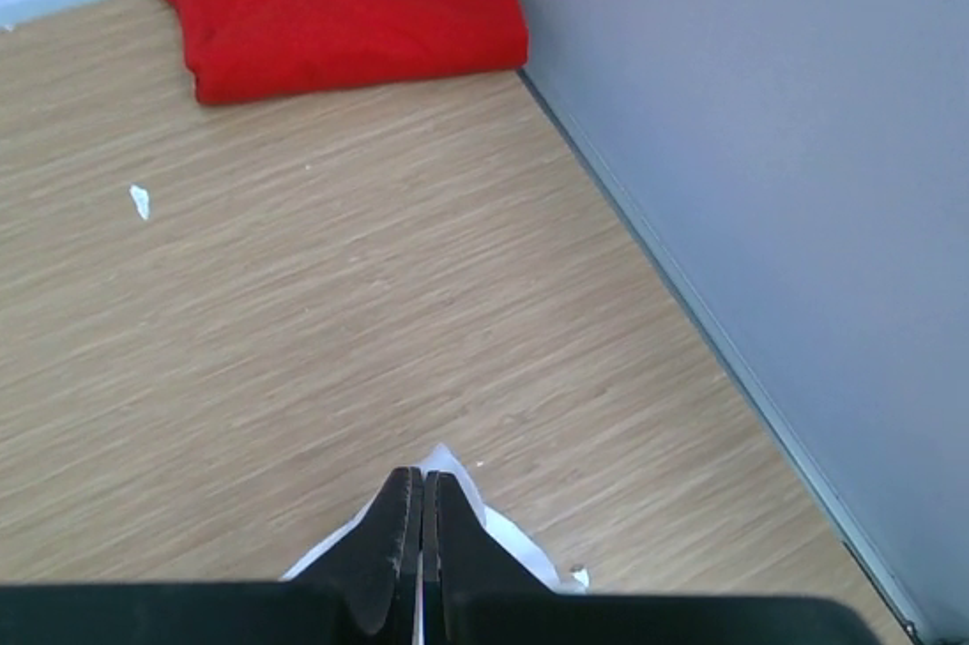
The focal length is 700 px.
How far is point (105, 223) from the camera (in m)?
0.462
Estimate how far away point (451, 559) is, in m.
0.094
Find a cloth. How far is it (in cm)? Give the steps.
Pixel: (259, 41)
Edge pixels: (184, 44), (526, 44)
Apparent span = 526 - 184 = 342 px
Actual span: about 24.5 cm
Depth = focal length * actual span / apparent span = 700 * 24.5 / 342 = 50.1 cm
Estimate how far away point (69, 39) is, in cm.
51.2
